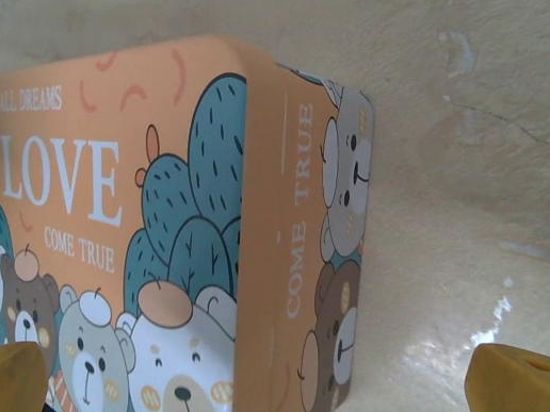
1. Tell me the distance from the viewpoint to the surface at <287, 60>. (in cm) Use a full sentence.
The photo places the surface at <287, 60> at a depth of 16.7 centimetres.
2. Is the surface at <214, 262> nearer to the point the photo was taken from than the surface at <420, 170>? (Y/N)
Y
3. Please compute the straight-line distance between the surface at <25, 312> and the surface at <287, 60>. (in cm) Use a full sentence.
In the real scene, the surface at <25, 312> and the surface at <287, 60> are separated by 14.7 centimetres, point to point.
